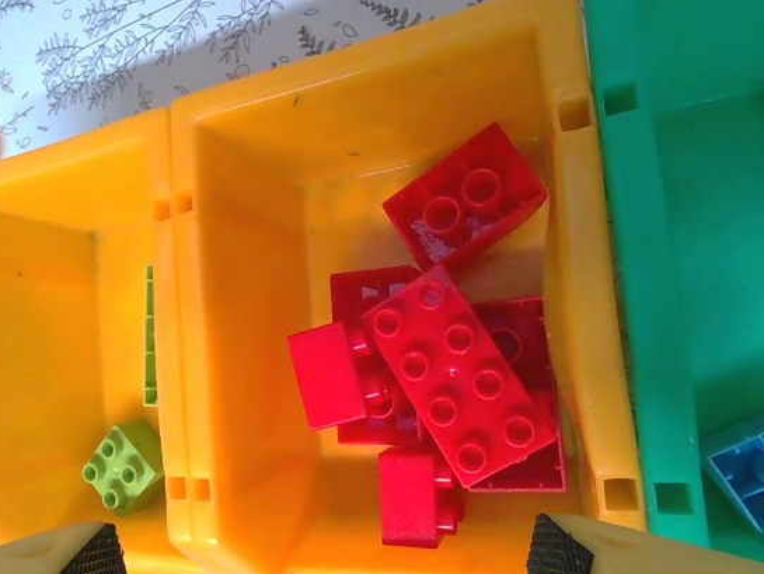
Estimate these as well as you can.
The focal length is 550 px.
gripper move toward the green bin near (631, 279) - Right: 6.8 cm; up: 3.2 cm; forward: 4.4 cm
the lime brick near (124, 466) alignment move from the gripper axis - Left: 9.0 cm; down: 8.8 cm
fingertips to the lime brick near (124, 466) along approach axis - 13.2 cm
